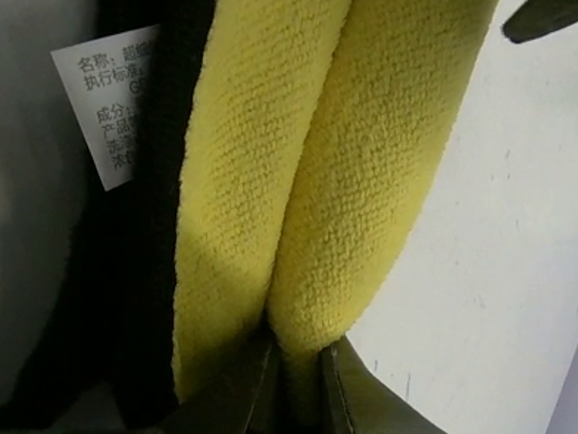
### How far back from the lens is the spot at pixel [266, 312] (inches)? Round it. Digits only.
5

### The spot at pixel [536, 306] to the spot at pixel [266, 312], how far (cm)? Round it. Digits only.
37

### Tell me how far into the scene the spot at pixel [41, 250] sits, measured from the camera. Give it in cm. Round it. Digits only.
10

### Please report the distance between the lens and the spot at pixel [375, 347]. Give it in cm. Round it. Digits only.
22

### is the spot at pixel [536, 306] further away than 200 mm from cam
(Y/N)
Y

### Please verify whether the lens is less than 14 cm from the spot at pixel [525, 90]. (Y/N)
N

